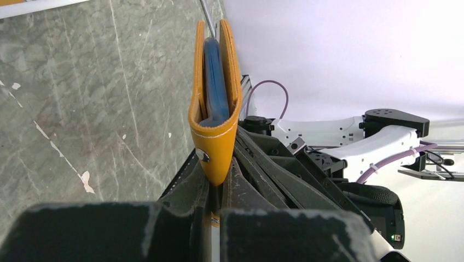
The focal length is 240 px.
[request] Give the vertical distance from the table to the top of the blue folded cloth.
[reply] 26.0 centimeters
